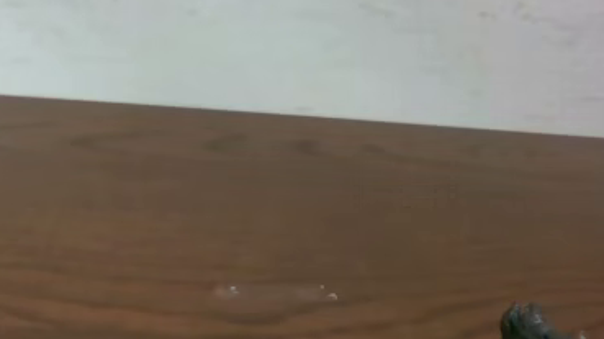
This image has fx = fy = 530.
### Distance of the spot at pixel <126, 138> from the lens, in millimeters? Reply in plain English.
The distance between the lens and the spot at pixel <126, 138> is 516 mm.

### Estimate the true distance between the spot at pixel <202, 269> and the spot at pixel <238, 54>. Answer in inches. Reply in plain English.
As the crow flies, the spot at pixel <202, 269> to the spot at pixel <238, 54> is 11.3 in.

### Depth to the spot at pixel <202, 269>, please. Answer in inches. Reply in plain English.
The estimated depth of the spot at pixel <202, 269> from the camera is 14.3 in.

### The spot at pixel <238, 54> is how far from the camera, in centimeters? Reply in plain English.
In this image, the depth of the spot at pixel <238, 54> is roughly 57.5 cm.

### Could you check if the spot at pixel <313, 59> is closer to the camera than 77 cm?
yep

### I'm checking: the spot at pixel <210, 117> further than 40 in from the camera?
nope

